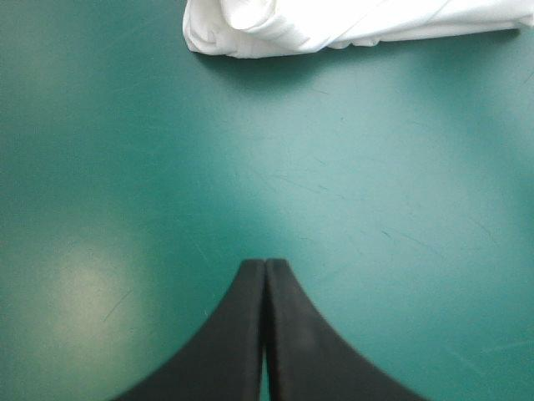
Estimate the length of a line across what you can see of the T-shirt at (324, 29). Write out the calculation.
Physical span ≈ 26.4 cm
Opposite edges: (183, 29), (512, 29)
Span in pixels = 512 − 183 = 329 px
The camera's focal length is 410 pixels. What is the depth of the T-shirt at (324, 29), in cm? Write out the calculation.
Distance from the camera = focal length × physical span ÷ span in pixels = 410 × 26.4 ÷ 329 = 32.9 cm
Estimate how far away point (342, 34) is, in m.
0.313
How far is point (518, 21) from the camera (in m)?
0.324
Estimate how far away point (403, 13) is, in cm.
31.6
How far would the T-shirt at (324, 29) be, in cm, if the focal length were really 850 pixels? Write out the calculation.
Distance from the camera = focal length × physical span ÷ span in pixels = 850 × 26.4 ÷ 329 = 68.2 cm
